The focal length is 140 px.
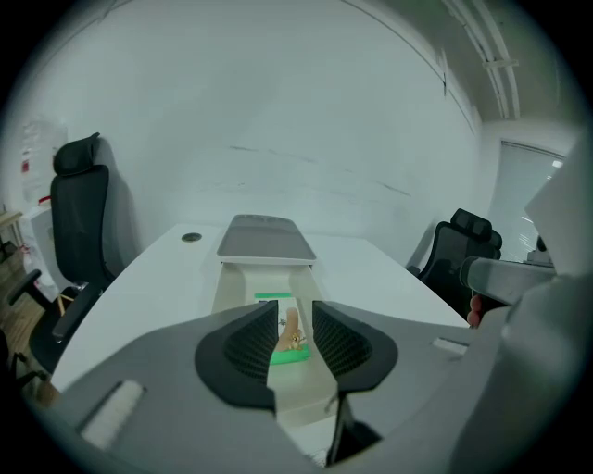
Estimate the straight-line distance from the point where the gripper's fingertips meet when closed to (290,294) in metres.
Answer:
0.163

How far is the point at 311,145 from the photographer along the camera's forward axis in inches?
19.37

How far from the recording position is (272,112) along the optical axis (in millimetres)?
408

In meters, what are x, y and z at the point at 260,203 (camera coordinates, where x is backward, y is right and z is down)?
(-0.540, -0.142, -0.126)

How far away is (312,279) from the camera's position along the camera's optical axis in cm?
25.0

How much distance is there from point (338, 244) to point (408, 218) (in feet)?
2.061

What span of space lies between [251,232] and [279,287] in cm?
15.1

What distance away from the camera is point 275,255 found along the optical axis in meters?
0.269

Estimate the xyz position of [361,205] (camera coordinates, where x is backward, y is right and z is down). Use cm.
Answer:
(-65.4, 32.7, -14.8)

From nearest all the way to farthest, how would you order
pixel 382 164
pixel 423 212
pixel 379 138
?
pixel 379 138 < pixel 382 164 < pixel 423 212

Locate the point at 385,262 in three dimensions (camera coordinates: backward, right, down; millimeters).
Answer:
(-509, 365, 114)

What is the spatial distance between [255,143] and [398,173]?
2.430 feet

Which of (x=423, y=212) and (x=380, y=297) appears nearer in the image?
(x=380, y=297)

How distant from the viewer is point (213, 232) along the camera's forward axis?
47.0 cm

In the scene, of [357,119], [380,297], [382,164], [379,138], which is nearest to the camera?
[380,297]

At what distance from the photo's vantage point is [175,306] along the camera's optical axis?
0.635 feet

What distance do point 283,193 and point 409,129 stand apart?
80.2cm

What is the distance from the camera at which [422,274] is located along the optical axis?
86.9 centimetres

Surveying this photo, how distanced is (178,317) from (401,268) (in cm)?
69.3

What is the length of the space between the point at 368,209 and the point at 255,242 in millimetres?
614

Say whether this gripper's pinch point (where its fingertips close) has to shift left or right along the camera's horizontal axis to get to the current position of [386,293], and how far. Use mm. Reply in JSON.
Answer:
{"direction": "right", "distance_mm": 249}

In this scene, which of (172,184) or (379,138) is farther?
(379,138)

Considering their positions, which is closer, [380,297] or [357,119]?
[380,297]

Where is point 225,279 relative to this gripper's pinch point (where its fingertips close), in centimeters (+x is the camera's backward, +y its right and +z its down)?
(-11.9, -13.4, 2.6)

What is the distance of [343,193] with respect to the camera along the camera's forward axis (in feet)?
1.986

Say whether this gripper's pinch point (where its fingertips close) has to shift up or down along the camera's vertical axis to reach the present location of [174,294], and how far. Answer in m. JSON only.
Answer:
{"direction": "down", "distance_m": 0.067}

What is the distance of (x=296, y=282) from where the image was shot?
0.919 feet
